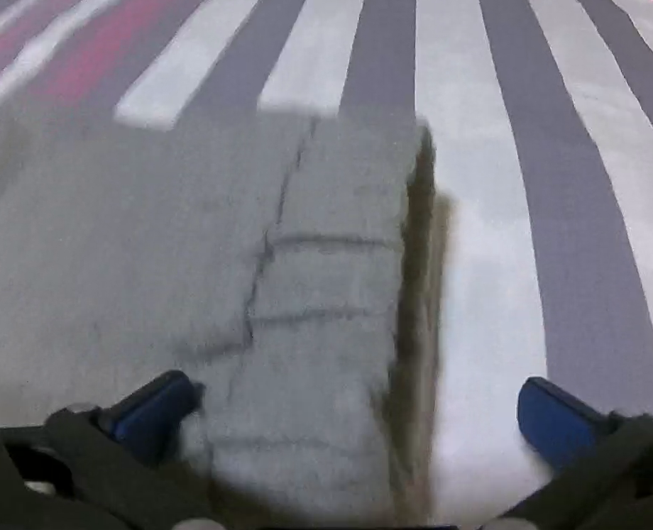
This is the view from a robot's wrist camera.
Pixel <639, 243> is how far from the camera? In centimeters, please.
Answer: 21.9
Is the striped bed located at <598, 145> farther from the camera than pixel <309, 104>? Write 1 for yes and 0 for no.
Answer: 0
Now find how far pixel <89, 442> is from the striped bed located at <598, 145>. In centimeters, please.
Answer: 29.9
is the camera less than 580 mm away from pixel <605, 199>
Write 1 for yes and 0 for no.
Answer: 1
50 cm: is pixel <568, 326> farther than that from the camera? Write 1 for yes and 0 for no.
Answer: 0
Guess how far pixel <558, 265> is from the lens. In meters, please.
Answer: 0.215
